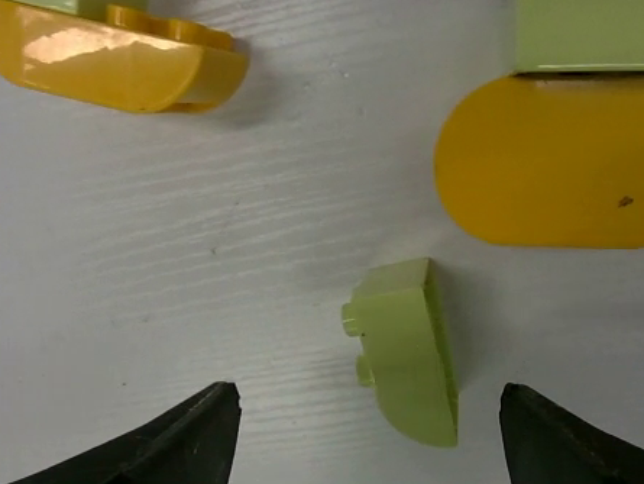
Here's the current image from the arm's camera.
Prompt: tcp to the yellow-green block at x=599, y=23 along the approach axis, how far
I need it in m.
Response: Around 0.031 m.

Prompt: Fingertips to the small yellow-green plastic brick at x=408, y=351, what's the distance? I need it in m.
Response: Around 0.016 m.

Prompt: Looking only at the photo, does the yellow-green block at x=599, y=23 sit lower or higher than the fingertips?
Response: Higher.

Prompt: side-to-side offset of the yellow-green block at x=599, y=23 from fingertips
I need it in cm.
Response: 4.4 cm to the right.

